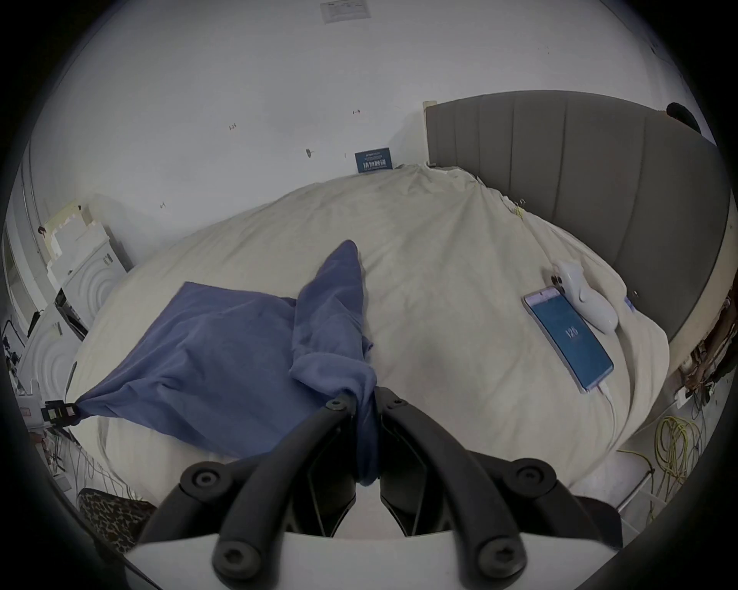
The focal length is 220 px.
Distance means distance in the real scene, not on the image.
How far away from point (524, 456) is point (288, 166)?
126.3 centimetres

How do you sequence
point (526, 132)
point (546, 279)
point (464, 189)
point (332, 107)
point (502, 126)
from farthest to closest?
point (332, 107), point (464, 189), point (502, 126), point (526, 132), point (546, 279)

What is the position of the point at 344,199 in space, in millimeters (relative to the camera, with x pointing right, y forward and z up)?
(-78, 647, 305)

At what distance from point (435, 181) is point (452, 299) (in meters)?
0.523

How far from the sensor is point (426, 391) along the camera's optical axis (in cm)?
19.9

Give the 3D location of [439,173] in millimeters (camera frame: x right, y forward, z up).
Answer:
(246, 662, 426)

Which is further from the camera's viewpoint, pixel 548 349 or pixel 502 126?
pixel 502 126

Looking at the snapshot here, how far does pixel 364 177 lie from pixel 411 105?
49.0 centimetres

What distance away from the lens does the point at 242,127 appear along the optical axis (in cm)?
74.7

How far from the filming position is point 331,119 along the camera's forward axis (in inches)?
32.23

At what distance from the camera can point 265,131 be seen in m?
0.794

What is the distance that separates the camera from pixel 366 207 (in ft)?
1.800

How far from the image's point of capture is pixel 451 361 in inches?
8.50

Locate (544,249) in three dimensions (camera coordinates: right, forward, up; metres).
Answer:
(0.307, 0.298, 0.080)

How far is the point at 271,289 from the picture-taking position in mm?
370

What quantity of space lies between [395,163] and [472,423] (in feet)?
3.837

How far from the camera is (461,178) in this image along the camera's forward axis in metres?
0.547

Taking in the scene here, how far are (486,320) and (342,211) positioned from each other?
1.564 ft

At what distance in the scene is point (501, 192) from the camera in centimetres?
46.7

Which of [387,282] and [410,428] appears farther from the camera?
[387,282]

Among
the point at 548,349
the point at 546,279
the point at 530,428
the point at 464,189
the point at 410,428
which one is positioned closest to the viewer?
the point at 410,428

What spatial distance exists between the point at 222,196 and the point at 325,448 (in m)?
1.339
